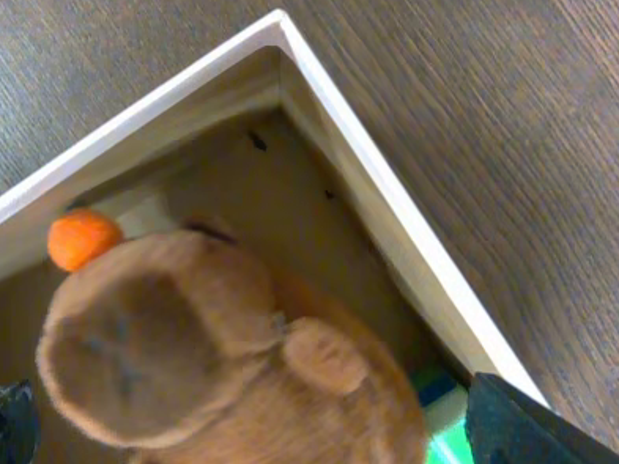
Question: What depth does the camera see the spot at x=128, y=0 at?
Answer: roughly 220 mm

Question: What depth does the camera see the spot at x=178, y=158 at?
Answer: roughly 192 mm

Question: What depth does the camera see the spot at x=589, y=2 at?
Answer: roughly 231 mm

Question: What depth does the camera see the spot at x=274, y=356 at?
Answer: roughly 145 mm

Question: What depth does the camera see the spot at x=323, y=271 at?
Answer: roughly 224 mm

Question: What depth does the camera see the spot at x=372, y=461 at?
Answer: roughly 156 mm

